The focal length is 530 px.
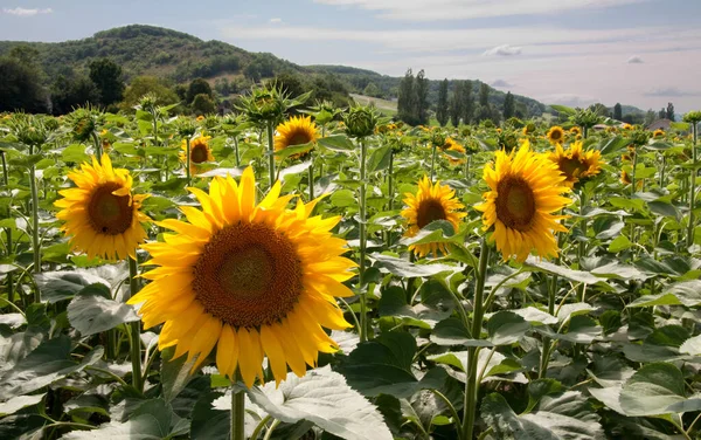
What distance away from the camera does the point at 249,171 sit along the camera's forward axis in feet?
4.47

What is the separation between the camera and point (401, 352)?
1.99 metres

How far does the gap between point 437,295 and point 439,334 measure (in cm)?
62

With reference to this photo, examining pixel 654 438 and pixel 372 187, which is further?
pixel 372 187

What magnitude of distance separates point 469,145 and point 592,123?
4.72 feet

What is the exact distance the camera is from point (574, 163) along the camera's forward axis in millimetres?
3438

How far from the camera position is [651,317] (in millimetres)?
2748

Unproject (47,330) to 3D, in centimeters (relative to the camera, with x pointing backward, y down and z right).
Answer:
(-244, 51, -139)

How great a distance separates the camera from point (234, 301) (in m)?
1.41

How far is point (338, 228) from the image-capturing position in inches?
127

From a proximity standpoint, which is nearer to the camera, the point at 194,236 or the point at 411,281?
the point at 194,236

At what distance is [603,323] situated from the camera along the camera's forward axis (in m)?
2.79

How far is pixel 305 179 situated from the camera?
513cm

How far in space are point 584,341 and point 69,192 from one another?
2.34 m

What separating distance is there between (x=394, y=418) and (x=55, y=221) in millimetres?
2235

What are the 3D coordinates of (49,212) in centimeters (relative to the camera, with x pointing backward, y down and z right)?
(-400, -6, -226)

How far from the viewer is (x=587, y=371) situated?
2.46 meters

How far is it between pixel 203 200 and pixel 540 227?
61.0 inches

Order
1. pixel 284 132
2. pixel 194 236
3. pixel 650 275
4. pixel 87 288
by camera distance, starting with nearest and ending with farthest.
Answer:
pixel 194 236
pixel 87 288
pixel 650 275
pixel 284 132

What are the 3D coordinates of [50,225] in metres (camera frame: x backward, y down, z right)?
(-3.35, 0.03, -1.88)

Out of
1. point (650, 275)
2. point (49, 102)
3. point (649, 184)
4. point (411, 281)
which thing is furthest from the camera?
point (49, 102)

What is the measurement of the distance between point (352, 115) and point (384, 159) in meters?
0.33
